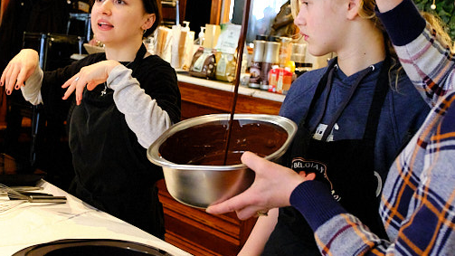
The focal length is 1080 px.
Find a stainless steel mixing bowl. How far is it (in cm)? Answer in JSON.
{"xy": [213, 175], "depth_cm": 170.8}
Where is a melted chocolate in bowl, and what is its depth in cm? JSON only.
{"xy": [215, 146], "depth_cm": 204.3}
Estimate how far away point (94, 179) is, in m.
2.71
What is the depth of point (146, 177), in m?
2.71
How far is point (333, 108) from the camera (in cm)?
222.3
